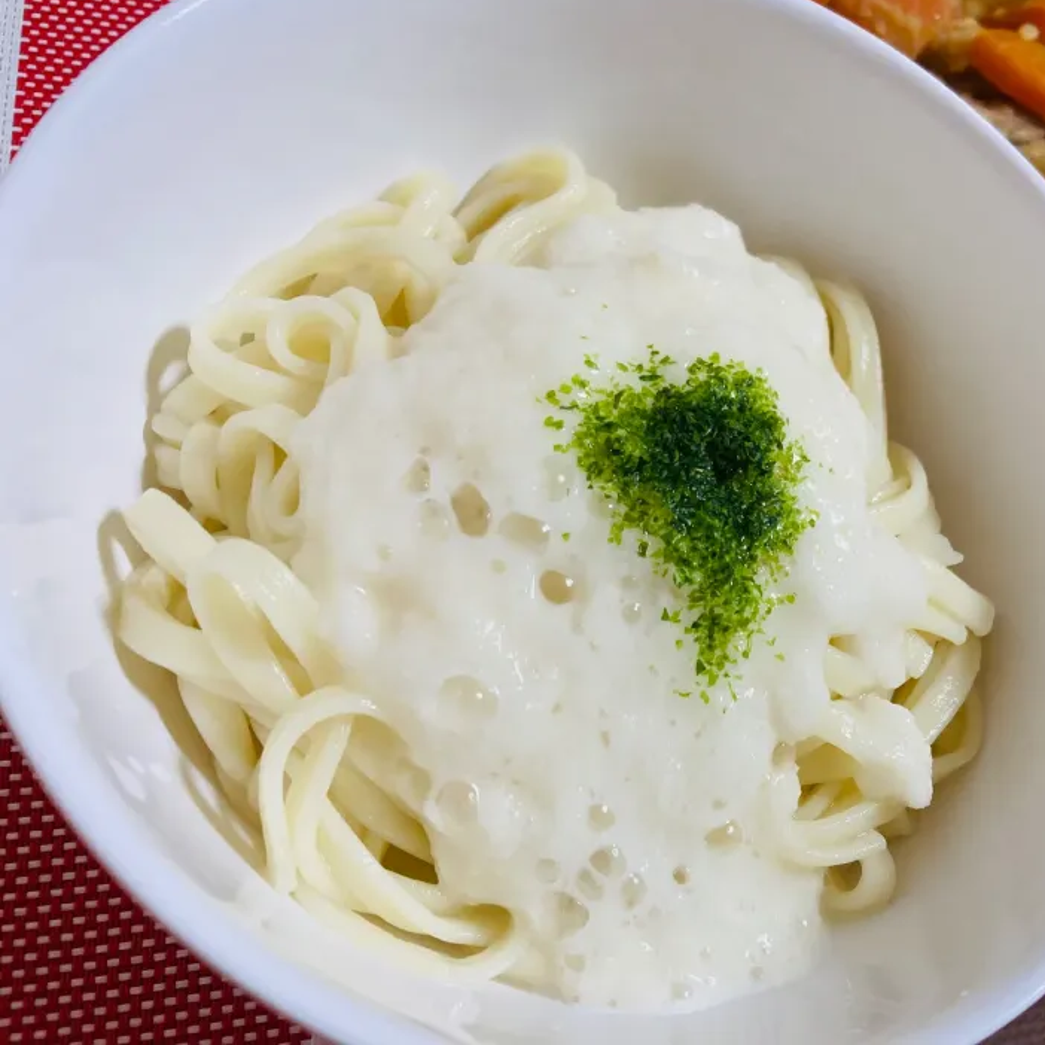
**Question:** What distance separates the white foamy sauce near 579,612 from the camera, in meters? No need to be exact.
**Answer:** 0.29 meters

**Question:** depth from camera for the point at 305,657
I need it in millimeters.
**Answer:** 286 millimeters

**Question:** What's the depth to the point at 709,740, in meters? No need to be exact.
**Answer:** 0.29 meters

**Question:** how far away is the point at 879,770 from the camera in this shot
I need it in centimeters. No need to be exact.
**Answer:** 31 centimeters

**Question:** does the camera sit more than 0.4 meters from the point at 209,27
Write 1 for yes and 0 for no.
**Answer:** 0

